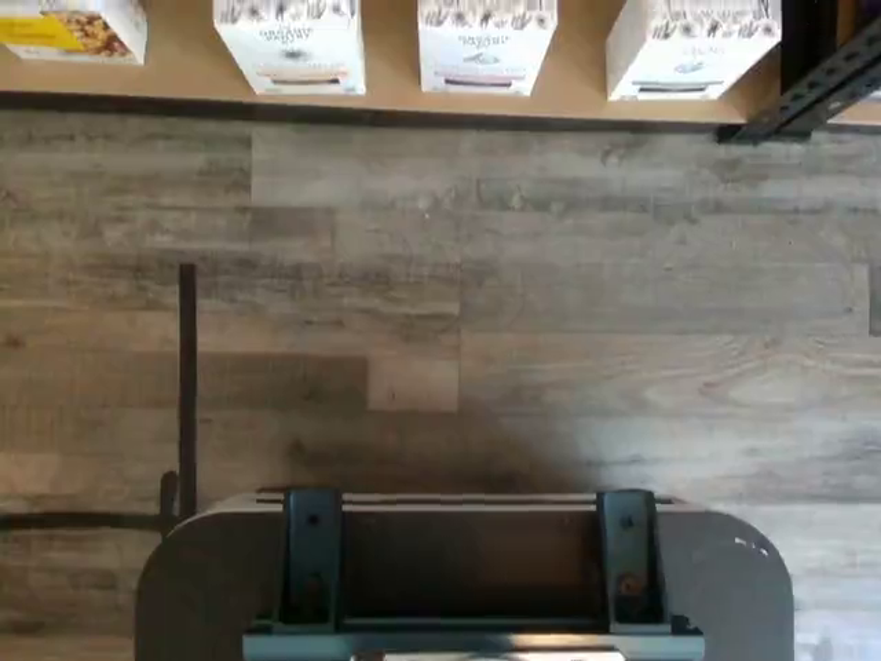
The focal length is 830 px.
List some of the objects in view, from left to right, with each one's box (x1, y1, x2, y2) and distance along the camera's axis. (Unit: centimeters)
1. white box: [215, 0, 366, 95]; 77.4 cm
2. white box: [418, 0, 558, 95]; 77.0 cm
3. white box: [606, 0, 782, 101]; 76.3 cm

